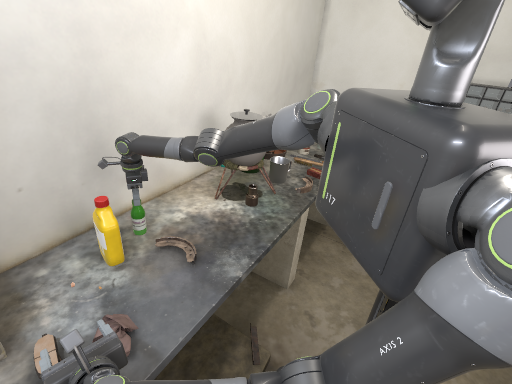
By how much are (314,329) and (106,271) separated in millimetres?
1189

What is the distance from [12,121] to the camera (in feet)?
2.536

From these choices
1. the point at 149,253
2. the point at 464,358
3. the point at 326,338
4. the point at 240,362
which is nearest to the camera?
the point at 464,358

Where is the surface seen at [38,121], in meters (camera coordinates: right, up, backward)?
(-0.634, 0.206, -0.826)

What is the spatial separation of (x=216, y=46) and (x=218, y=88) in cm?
19.6

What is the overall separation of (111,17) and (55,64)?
24.2 centimetres

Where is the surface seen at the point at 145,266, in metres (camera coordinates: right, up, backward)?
(-0.367, -0.247, -0.940)

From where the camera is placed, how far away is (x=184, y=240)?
103.0 centimetres

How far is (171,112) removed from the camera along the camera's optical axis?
1.250 m

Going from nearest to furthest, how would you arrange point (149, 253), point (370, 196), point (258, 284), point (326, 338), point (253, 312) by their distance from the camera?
point (370, 196) → point (149, 253) → point (326, 338) → point (253, 312) → point (258, 284)

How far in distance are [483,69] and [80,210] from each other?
8.310ft

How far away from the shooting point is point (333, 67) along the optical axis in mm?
2416

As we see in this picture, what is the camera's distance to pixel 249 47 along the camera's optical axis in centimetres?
159.1

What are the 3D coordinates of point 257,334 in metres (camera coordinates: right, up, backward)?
(0.008, -0.777, -1.545)

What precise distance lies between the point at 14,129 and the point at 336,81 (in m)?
2.287

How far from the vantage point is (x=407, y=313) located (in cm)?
31.5

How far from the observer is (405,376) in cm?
30.5

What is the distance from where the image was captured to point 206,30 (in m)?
1.275

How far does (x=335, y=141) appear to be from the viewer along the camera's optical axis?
1.718 ft

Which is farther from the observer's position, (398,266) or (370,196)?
(370,196)

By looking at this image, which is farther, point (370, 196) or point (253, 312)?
point (253, 312)

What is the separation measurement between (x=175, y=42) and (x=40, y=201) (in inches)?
30.44

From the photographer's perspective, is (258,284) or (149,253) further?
(258,284)
